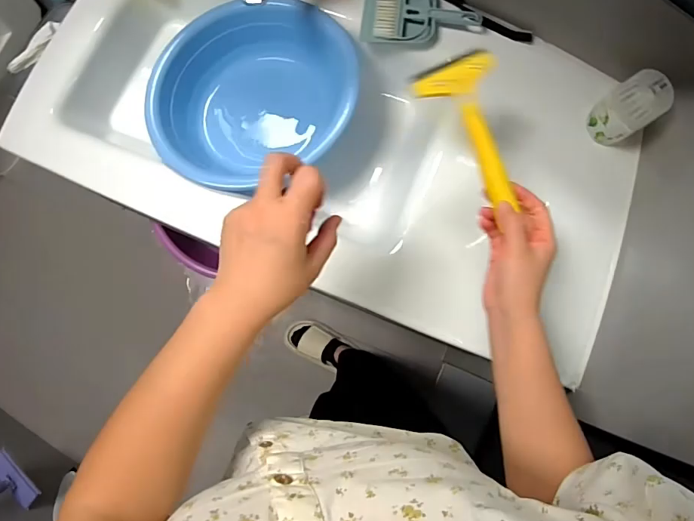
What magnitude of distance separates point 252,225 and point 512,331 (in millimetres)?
256

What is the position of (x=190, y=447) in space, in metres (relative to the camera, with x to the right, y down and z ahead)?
(-0.122, 0.145, 0.325)

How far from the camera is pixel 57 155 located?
1.996 ft

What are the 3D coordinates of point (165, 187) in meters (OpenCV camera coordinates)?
(-0.261, -0.105, 0.627)

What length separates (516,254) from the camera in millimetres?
420

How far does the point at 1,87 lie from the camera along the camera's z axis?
3.948 feet

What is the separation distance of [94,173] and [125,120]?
206 mm

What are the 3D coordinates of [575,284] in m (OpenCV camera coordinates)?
(0.332, 0.035, 0.618)

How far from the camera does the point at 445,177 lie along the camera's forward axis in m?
0.669

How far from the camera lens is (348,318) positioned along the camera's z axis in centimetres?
132.3

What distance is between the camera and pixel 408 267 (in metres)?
0.654

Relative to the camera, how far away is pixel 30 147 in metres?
0.601

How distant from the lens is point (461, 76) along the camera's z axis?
460 mm

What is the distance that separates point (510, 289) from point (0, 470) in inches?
54.35

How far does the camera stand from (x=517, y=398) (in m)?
0.398

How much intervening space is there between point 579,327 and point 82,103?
0.893m
